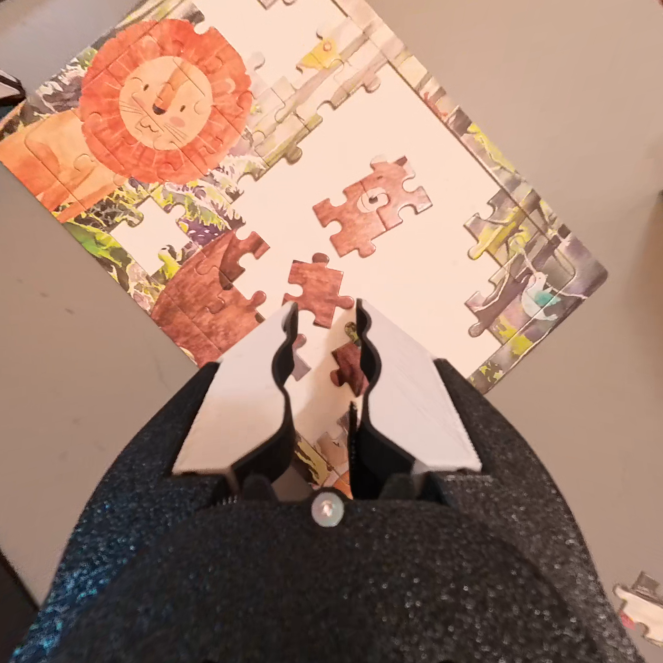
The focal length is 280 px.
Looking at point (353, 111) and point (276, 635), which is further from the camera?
point (353, 111)

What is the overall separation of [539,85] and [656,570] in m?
0.301

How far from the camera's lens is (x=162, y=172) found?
6.34 inches

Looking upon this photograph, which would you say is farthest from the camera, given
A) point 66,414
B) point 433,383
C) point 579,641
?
point 66,414

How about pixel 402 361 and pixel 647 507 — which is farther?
pixel 647 507

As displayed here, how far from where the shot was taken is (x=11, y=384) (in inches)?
6.23

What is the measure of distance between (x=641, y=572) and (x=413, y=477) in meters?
0.229

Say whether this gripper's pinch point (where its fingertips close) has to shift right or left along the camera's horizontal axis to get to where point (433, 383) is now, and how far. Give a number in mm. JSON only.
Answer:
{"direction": "right", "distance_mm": 32}

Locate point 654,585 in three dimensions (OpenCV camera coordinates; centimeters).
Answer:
(19.6, 15.4, 16.9)

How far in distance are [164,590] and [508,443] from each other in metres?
0.074

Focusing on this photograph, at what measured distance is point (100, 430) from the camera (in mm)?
160

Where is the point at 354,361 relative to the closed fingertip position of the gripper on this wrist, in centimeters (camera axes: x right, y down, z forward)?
(1.5, 3.3, 1.2)

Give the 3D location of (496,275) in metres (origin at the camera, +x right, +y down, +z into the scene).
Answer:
(0.099, -0.033, 0.167)

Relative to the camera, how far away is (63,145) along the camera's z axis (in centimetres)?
15.9

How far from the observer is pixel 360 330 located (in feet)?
0.432

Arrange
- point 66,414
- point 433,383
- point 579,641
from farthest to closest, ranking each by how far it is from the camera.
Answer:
1. point 66,414
2. point 433,383
3. point 579,641

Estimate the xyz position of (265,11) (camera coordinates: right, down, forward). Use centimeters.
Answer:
(-3.9, -18.7, 16.2)

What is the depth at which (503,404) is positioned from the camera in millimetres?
167

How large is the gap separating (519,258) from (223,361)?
0.175 m

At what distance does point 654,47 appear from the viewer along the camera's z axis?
0.168m

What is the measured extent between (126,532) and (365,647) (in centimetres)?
4.5

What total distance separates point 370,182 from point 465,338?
4.28 inches

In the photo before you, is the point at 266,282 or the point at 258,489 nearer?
the point at 258,489

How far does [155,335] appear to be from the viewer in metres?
0.161

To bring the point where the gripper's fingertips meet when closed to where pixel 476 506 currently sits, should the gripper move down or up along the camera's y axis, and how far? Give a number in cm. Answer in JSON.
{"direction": "down", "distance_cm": 5.0}

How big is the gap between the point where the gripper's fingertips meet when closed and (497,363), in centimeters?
10.7

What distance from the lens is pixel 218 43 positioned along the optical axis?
161mm
